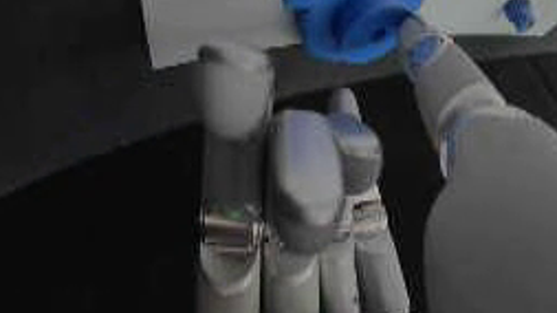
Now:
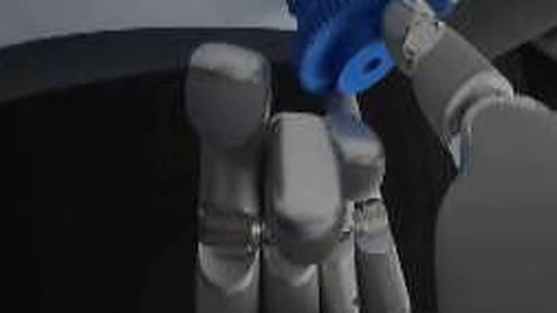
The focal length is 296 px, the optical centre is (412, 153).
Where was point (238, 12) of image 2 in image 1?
[472, 18]
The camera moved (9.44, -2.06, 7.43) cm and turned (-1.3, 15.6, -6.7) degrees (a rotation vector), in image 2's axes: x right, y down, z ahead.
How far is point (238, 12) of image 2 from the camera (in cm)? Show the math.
Same point in image 1: (472, 18)
Lens distortion: too large to triangulate
Depth by eye ~ 14.4 cm
